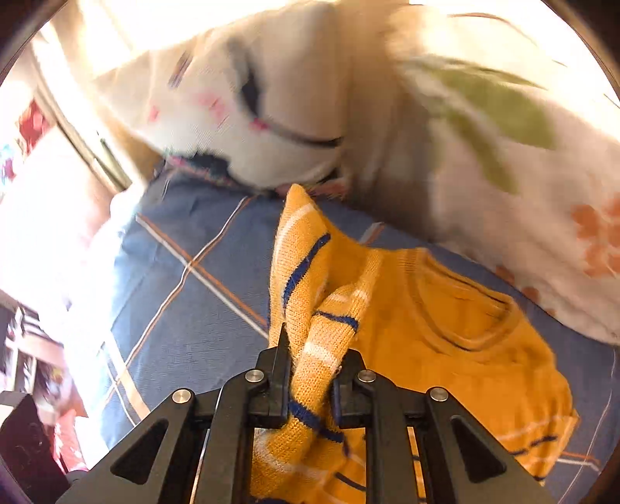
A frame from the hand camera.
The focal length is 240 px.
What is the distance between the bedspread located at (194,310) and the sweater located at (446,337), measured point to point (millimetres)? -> 299 mm
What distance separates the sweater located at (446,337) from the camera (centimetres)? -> 19.0 cm
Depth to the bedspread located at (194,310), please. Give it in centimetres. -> 29.0 cm
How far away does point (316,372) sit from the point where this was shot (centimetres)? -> 7.8 cm
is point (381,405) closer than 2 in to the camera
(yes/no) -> no
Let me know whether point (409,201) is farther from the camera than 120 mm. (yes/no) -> yes
